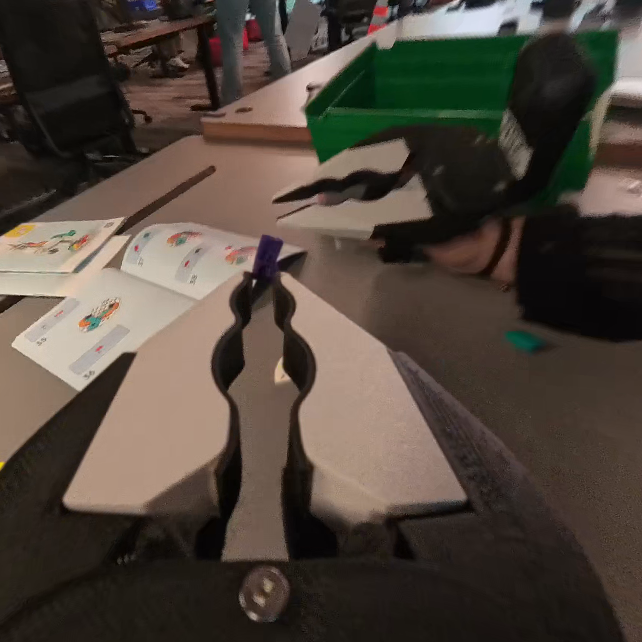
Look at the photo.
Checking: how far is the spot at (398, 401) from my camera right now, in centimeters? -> Approximately 8.6 centimeters.
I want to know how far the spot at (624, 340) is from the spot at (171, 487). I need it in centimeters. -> Approximately 34.4 centimeters.
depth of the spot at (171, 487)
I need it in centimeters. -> Approximately 6.4 centimeters.
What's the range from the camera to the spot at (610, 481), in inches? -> Approximately 9.3 inches.
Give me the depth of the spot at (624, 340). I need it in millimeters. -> Approximately 316 millimeters.
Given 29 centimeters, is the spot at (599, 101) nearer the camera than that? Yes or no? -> No.
